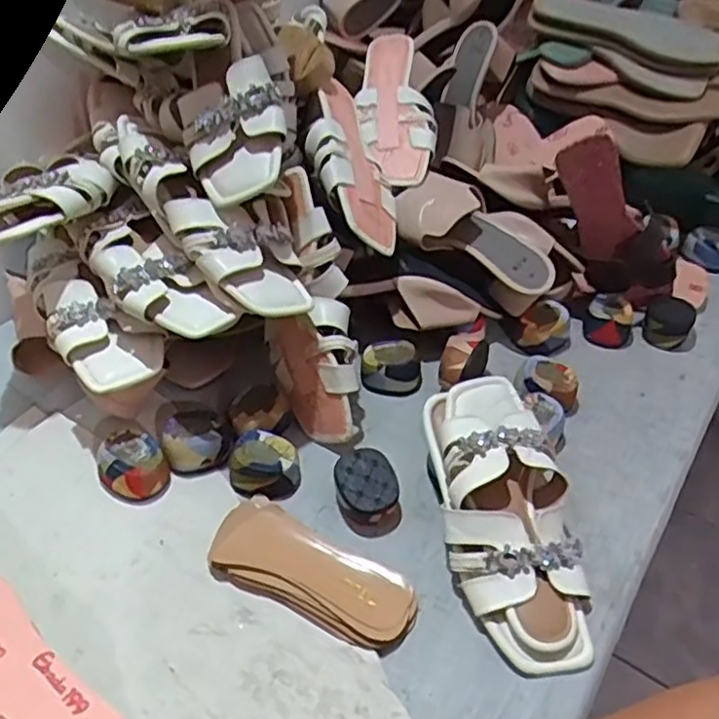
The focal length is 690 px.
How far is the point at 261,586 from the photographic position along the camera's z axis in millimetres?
542

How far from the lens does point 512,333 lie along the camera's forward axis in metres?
0.77

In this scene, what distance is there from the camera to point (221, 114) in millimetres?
570

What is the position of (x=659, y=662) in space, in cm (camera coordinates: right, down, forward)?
(54.8, 55.4, 126.5)

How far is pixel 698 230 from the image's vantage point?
86.0 cm

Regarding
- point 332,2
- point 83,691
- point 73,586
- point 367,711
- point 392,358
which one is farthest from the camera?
point 332,2

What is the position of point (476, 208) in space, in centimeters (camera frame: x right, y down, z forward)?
(12.4, -16.0, 73.3)

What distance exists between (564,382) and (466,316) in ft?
0.40

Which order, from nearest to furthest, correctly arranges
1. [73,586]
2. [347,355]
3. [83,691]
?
[83,691] → [73,586] → [347,355]

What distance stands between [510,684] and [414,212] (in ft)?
1.46

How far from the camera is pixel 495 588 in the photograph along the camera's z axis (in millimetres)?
526

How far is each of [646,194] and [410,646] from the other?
0.58 m

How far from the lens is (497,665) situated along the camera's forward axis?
51.1 centimetres

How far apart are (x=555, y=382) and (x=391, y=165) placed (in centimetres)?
28.1

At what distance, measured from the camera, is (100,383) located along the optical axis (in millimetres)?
575

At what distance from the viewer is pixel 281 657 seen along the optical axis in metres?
0.51

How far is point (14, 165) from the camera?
68.2 centimetres

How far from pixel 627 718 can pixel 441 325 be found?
43.2 centimetres

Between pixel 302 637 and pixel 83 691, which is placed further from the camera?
pixel 302 637

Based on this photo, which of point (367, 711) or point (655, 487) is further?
point (655, 487)

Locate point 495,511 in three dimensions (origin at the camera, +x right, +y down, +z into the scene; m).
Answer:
(0.107, 0.121, 0.546)

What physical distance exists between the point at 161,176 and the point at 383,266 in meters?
0.25

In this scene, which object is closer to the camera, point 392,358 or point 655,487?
point 655,487
